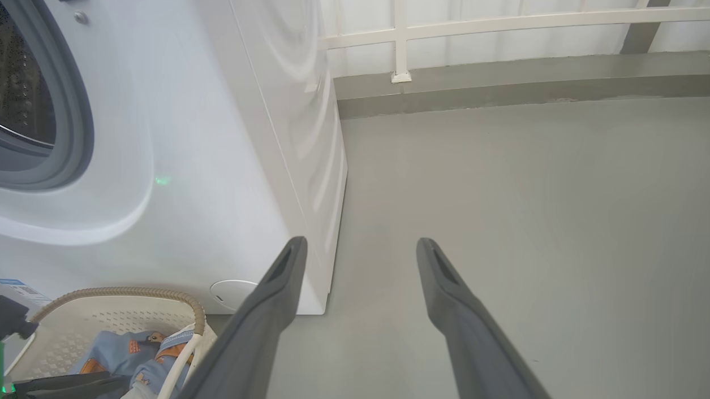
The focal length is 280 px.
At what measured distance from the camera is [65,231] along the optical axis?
1.157ft

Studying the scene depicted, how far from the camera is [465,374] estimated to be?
0.064 meters

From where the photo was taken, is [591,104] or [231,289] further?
[591,104]

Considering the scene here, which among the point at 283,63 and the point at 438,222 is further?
the point at 438,222

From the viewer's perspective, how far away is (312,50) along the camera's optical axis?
46.5cm

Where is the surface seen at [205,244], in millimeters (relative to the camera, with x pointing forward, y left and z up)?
(331, 182, -55)

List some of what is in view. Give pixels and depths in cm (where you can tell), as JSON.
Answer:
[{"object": "drum", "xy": [17, 82]}, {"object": "white railing", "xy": [500, 22], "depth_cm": 94.1}, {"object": "grey gasket", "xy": [77, 111], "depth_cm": 24.7}]

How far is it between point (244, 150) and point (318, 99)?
0.274 meters

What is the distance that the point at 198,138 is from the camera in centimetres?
23.8

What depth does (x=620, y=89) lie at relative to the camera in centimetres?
89.8

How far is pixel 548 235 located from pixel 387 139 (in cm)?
52.8

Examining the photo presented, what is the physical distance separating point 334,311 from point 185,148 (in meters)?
0.343

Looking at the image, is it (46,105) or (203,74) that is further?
(46,105)

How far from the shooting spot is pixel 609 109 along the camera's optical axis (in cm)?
87.4

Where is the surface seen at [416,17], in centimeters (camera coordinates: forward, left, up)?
(99.7, -21.1, 62.4)

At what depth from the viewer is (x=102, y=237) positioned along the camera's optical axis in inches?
13.40

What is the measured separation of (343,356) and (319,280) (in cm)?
12.3

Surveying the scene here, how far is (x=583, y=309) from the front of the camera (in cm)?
41.2
